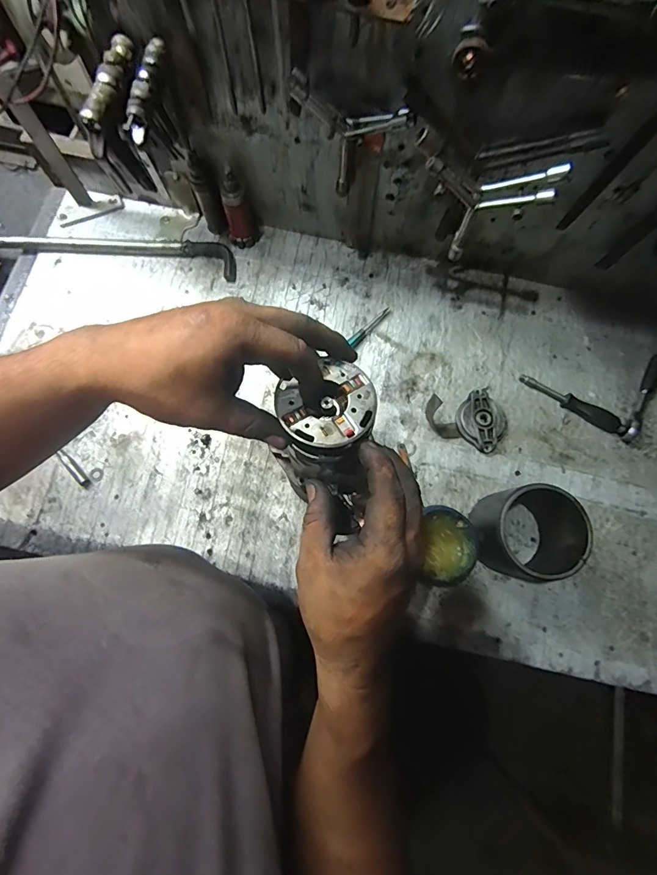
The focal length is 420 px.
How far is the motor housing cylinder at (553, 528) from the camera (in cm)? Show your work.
Edges: (473, 528), (592, 528)
Actual span across the line of sight ~ 15.4 cm
Span in the image = 592 - 473 = 119 px
Distance from the camera = focal length * actual span / span in the image = 420 * 15.4 / 119 = 54.4 cm
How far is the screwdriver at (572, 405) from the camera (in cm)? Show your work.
Edges: (519, 378), (625, 431)
Actual span across the line of sight ~ 17.9 cm
Span in the image = sqrt((625 - 519)**2 + (431 - 378)**2) = 119 px
Distance from the camera = focal length * actual span / span in the image = 420 * 17.9 / 119 = 63.2 cm
